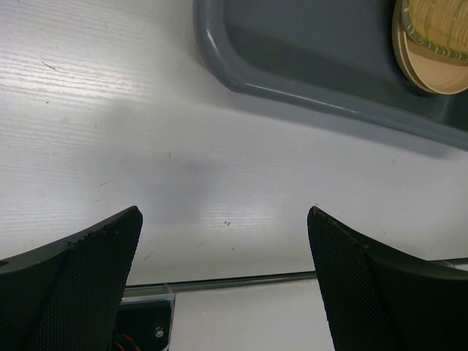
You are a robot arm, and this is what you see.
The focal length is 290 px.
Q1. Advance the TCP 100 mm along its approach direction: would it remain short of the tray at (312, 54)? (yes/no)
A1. Yes.

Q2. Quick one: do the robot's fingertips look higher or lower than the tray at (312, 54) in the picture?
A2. Lower.

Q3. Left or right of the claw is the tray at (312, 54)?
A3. Right.

